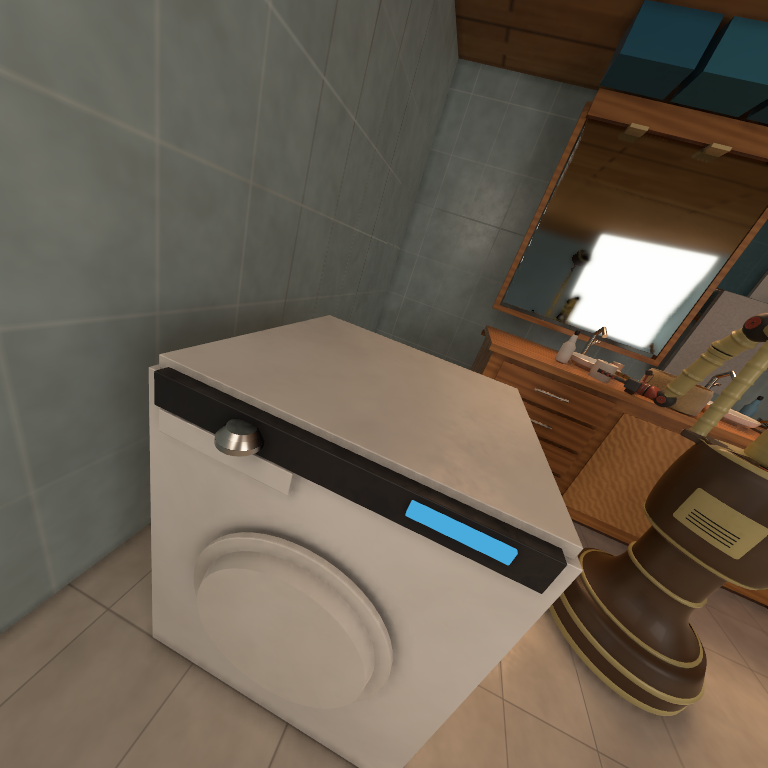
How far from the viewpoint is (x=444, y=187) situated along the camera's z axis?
99.40 inches

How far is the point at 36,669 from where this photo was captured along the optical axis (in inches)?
28.12

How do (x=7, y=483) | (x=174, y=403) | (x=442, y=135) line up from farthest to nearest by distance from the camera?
(x=442, y=135) > (x=7, y=483) > (x=174, y=403)

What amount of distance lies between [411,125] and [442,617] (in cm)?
250.1

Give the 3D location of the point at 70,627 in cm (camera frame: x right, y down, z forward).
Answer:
(-84.5, 65.7, 79.4)

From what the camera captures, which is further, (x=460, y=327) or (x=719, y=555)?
(x=460, y=327)

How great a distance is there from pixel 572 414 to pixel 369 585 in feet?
5.011

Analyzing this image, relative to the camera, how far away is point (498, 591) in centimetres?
43.7

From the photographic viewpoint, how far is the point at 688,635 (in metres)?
1.076

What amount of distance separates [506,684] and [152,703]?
103.6 centimetres

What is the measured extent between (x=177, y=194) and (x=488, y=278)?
96.73 inches

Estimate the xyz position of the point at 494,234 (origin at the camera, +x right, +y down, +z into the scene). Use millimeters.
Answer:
(951, -1286, 2532)

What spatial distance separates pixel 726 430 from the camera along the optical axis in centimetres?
142.6

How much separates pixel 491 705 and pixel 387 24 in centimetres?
258.0

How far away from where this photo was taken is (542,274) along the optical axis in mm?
2182

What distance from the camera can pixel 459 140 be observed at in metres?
2.394

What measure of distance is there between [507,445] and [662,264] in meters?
2.329

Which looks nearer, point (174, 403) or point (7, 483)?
point (174, 403)

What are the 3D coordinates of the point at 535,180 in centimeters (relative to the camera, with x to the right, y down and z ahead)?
(120.5, -161.8, 234.0)

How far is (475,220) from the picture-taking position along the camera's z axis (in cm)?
253.8

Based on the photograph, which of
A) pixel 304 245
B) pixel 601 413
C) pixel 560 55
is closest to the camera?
pixel 304 245

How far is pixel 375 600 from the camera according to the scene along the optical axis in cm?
51.9

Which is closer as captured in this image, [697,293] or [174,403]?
[174,403]
